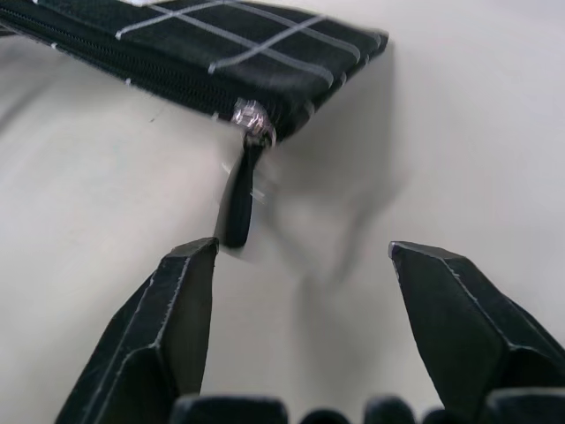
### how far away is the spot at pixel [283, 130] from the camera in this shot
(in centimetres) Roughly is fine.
11 centimetres

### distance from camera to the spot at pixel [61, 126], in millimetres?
214 millimetres

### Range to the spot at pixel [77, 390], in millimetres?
53 millimetres

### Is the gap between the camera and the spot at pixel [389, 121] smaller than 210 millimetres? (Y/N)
Y

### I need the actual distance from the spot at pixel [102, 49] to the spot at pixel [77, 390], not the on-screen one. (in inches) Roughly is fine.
5 inches

